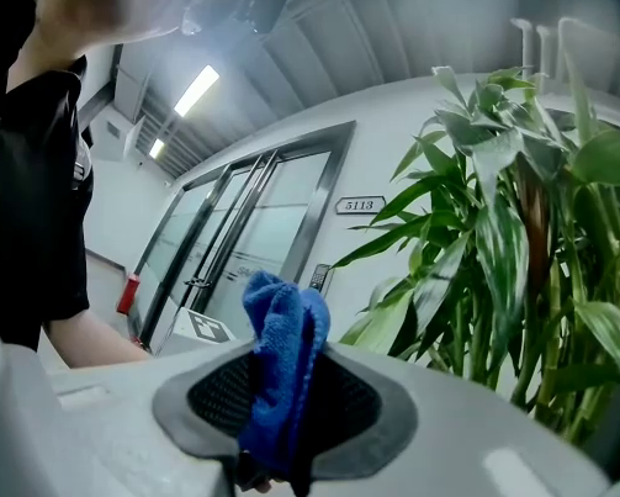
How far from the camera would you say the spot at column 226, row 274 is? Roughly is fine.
The camera is 1.3 m from the spot at column 226, row 274.
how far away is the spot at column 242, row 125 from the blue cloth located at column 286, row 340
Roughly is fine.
That's roughly 3.2 m.
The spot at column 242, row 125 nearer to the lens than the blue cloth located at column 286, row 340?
No
